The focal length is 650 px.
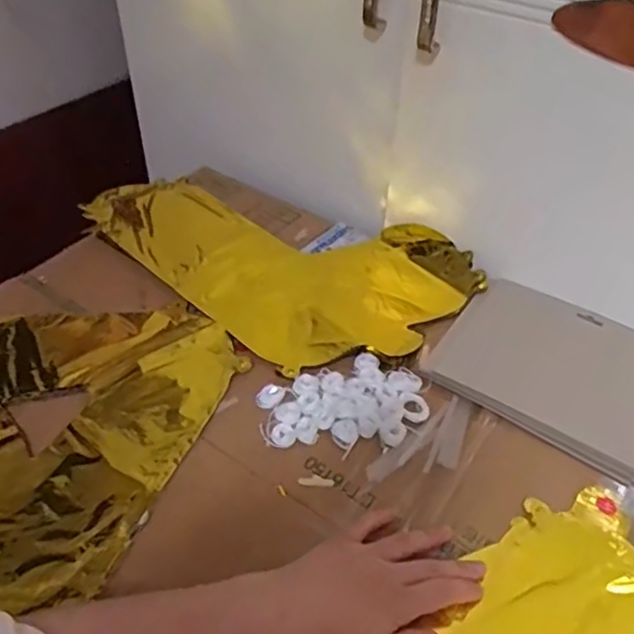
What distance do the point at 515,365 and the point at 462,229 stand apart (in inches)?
6.04

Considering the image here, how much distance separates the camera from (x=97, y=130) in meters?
1.068

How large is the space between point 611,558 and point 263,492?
0.852 ft

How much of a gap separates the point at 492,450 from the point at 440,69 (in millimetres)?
353

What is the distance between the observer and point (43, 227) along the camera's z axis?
3.715 feet

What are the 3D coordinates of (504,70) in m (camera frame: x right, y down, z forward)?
(0.175, -0.230, 0.608)

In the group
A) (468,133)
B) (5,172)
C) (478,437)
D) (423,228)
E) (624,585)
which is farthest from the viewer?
(5,172)

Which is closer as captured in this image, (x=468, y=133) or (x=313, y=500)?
(x=313, y=500)

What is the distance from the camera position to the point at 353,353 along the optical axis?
60.4 centimetres

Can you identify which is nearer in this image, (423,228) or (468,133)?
(468,133)

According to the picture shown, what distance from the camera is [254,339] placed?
0.616 meters

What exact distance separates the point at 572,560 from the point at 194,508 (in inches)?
10.98

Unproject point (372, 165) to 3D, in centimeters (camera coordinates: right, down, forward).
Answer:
(6.4, -17.3, 74.6)

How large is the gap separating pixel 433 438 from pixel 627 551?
0.163 metres

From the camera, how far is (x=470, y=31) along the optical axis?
1.934ft

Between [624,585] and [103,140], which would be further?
[103,140]

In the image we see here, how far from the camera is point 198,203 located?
77.5cm

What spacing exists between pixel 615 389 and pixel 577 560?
231mm

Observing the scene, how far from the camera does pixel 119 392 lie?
22.15 inches

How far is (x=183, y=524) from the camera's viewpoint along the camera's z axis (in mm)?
481

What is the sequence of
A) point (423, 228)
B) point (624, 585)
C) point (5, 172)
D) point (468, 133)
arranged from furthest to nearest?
point (5, 172) > point (423, 228) > point (468, 133) > point (624, 585)

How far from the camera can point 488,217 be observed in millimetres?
679

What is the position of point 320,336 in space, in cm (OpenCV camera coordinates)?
(0.4, 1.8, 62.0)
